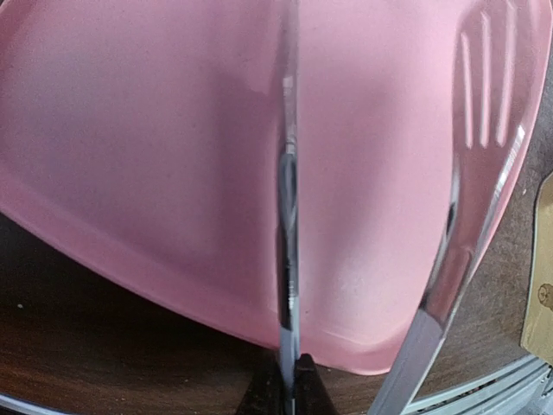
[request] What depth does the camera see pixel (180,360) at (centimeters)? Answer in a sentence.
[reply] Pixel (180,360) sits 10.1cm from the camera.
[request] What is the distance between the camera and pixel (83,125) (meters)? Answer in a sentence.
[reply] From the viewpoint of this photo, pixel (83,125) is 0.073m away.
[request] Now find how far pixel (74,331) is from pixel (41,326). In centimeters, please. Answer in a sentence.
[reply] Going straight from pixel (41,326) to pixel (74,331) covers 1.5cm.
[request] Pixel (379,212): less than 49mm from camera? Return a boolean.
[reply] false
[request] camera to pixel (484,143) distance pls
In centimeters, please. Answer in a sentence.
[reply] Pixel (484,143) lies at roughly 11.6cm from the camera.
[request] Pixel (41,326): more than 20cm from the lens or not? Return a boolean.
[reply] false
